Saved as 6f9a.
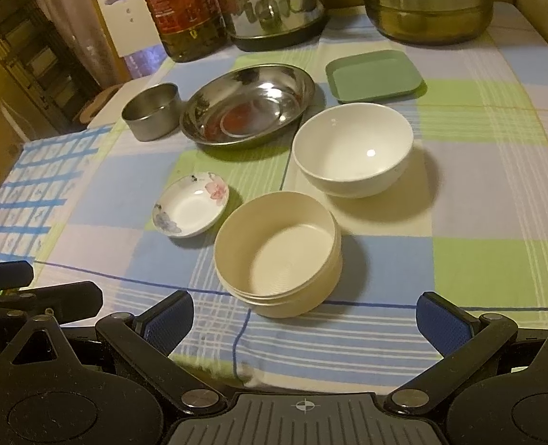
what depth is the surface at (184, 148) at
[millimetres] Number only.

547

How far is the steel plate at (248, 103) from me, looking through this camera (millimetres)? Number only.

564

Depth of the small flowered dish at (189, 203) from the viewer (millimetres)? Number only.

461

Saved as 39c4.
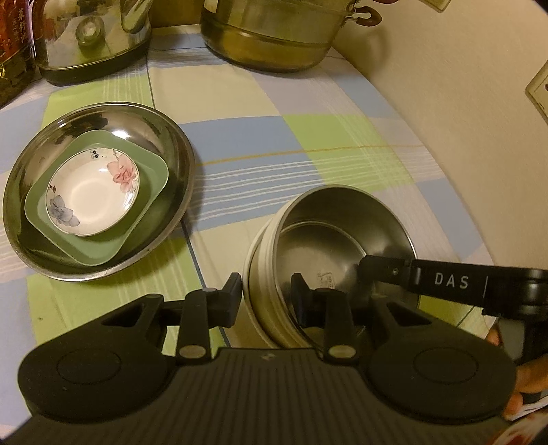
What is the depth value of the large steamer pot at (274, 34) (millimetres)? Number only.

324

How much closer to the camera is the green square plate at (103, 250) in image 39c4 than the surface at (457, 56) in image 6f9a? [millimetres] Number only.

316

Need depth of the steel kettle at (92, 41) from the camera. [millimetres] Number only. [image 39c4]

247

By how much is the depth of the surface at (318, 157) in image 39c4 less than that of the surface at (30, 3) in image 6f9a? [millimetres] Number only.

1296

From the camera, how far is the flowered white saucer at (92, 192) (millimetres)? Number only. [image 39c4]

219

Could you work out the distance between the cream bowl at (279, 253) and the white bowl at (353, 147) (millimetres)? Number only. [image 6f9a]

147

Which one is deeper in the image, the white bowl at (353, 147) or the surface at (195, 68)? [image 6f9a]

surface at (195, 68)

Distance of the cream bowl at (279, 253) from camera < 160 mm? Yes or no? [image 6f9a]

No

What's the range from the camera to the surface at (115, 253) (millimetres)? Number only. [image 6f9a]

448

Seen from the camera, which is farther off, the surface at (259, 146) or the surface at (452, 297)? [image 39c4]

surface at (259, 146)

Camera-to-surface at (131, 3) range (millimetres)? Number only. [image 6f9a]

1357

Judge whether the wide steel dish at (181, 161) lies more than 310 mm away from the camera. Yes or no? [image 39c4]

No

